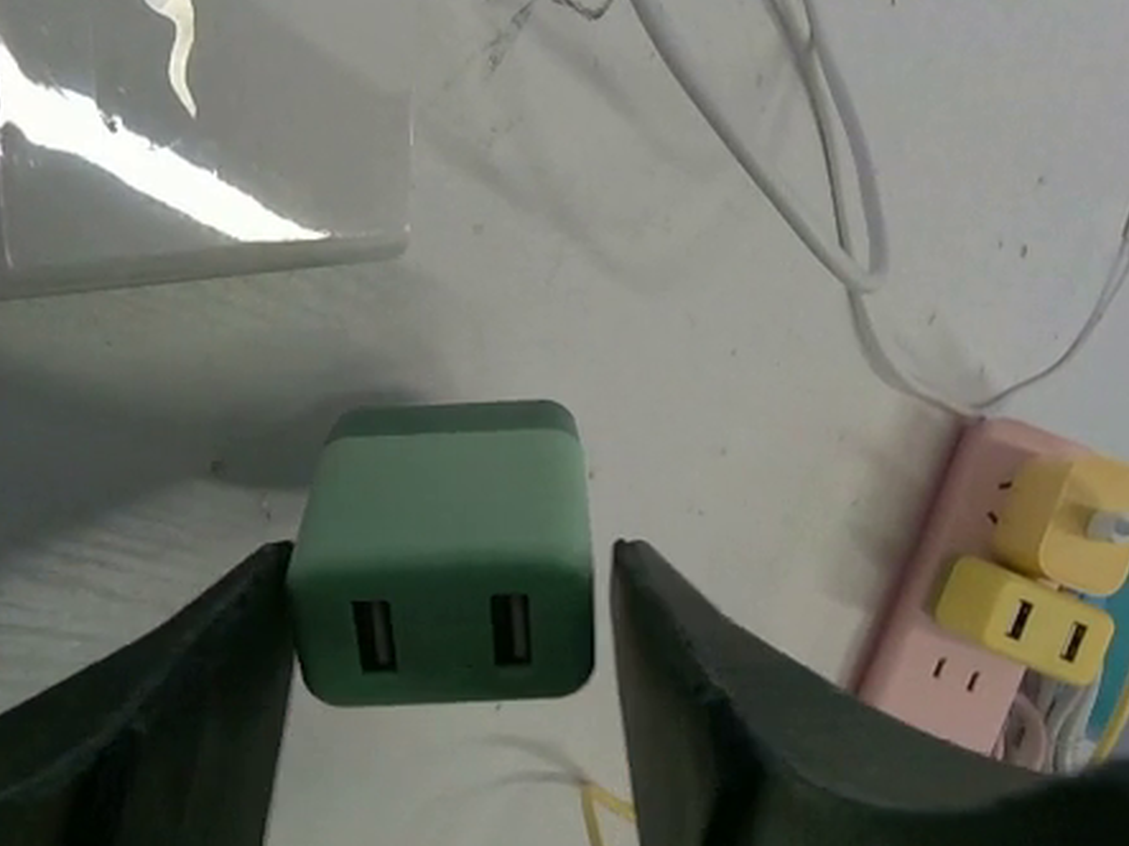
[request] If the green USB cube near column 442, row 556 is ranked as less distant from the camera than the yellow USB cube near column 1033, row 623, is that ranking correct or wrong?
Options: wrong | correct
[reply] correct
[request] Suppose the image were accidentally flipped horizontally. Would the green USB cube near column 442, row 556 then show up to the left or right of the pink power strip?
Options: right | left
[reply] right
[request] Sliding the green USB cube near column 442, row 556 straight sideways in the image until it meets the pink power strip, which direction would it travel: right or left?
Options: left | right
[reply] right
[request] Would the yellow USB cube near column 1033, row 623 lead if the yellow USB cube near column 1033, row 623 and the green USB cube near column 442, row 556 got reeled in toward the camera together?
Options: no | yes
[reply] no
[request] Suppose the planner flips the frame vertically. Which side, right or left, holds the yellow USB cube near column 1033, row 623?
Options: left | right
[reply] right
